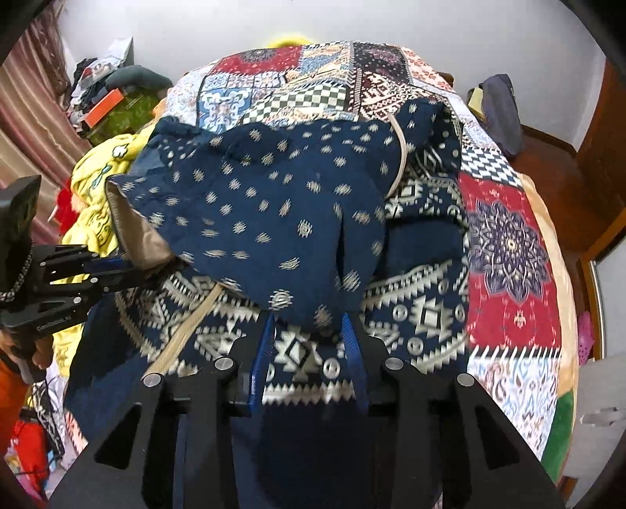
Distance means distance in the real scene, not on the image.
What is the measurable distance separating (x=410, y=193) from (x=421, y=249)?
0.055m

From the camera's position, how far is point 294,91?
36.8 cm

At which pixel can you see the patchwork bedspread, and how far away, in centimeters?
(509, 243), 16.7 centimeters

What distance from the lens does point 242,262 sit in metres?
0.155

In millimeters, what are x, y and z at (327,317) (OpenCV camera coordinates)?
(14, 37, 147)

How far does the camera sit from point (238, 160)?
0.660 ft

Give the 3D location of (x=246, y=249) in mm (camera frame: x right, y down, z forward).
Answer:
(-40, -6, 160)

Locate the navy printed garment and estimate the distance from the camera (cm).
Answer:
(274, 219), 17.0 cm

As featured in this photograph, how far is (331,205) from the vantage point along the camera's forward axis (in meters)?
0.167

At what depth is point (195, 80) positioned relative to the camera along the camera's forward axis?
1.488ft

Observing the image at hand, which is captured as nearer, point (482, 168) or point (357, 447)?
point (357, 447)

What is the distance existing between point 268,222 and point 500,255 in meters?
0.203

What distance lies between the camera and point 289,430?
0.127 metres

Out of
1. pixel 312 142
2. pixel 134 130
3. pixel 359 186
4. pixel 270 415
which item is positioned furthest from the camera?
pixel 134 130

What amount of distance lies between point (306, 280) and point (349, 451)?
0.373 feet

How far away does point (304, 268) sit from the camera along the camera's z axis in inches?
5.92

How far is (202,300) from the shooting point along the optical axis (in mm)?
193

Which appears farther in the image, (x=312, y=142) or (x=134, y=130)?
(x=134, y=130)

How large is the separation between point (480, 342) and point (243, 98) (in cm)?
60.4
